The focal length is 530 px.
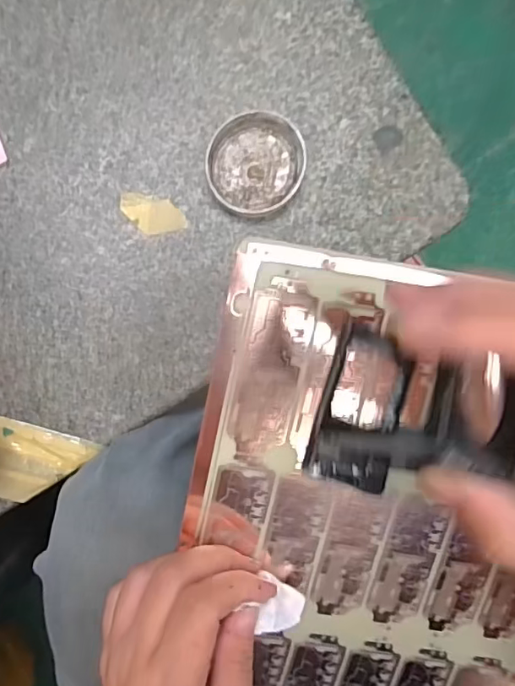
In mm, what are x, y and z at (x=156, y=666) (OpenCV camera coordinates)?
(-43, 135, 203)

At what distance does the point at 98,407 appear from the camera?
335mm

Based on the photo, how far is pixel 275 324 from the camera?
24.3 centimetres

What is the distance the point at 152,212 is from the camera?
13.42 inches

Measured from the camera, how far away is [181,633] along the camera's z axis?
0.675ft

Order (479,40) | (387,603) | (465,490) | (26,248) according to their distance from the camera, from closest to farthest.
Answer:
1. (465,490)
2. (387,603)
3. (26,248)
4. (479,40)

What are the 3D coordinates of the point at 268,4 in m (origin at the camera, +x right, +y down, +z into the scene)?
(-0.001, -0.195, 0.349)

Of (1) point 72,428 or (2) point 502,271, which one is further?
(2) point 502,271

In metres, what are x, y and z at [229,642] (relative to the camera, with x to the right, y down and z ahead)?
(-0.014, 0.133, 0.222)

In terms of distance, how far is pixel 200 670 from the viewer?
0.20 meters

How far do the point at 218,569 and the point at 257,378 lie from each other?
89 millimetres

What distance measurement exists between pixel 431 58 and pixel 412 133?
59.6 cm

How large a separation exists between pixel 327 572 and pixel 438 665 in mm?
87

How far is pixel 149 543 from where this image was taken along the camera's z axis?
0.870 ft

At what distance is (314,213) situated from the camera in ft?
1.14

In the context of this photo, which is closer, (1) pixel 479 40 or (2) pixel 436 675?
(2) pixel 436 675

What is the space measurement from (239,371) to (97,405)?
0.446ft

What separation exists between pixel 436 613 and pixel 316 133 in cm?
28.0

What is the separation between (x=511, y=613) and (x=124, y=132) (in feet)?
1.15

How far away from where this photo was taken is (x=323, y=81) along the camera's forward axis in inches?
13.80

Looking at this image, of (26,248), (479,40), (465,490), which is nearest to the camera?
(465,490)

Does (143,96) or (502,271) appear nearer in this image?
(143,96)

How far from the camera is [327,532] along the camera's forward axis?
266mm
